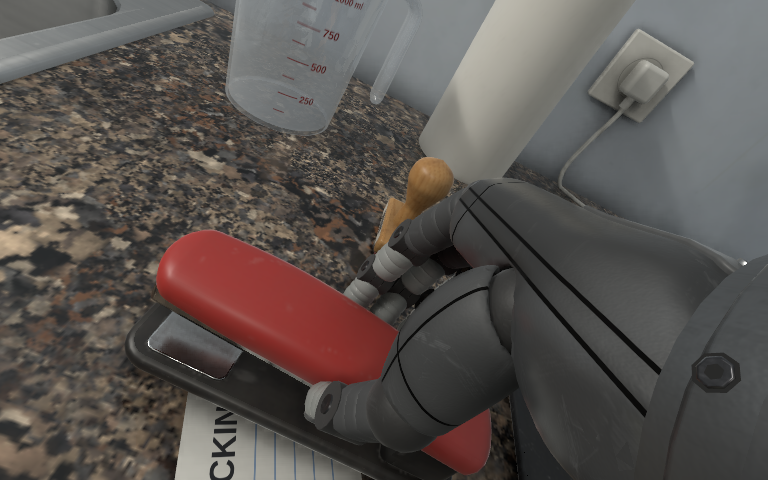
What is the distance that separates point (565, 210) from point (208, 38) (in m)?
0.470

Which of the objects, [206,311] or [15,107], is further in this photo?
[15,107]

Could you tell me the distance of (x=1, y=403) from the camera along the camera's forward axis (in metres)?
0.148

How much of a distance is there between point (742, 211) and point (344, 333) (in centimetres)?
70.1

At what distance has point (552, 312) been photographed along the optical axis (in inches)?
2.44

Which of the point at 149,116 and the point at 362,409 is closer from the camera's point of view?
the point at 362,409

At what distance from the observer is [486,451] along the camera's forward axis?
15.4 cm

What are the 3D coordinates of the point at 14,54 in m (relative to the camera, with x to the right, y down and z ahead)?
(-0.257, -0.129, 0.282)

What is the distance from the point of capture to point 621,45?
1.602ft

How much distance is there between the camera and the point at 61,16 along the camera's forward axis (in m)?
0.430

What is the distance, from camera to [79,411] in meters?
0.156

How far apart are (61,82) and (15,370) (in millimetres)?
224

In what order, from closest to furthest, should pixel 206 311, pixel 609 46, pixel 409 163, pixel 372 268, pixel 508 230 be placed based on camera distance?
1. pixel 508 230
2. pixel 206 311
3. pixel 372 268
4. pixel 409 163
5. pixel 609 46

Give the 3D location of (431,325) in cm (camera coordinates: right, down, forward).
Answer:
(0.9, 1.7, 8.1)

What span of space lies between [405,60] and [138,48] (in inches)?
12.15

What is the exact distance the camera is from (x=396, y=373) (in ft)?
0.284

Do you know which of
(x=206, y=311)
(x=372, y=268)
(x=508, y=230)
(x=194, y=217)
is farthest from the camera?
(x=194, y=217)

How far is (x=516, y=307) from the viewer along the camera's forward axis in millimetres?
69

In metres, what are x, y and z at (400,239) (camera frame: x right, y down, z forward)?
(0.006, 0.000, 0.145)

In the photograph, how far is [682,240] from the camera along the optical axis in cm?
6.4

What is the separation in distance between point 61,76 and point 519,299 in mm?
360

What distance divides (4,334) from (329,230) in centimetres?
18.0
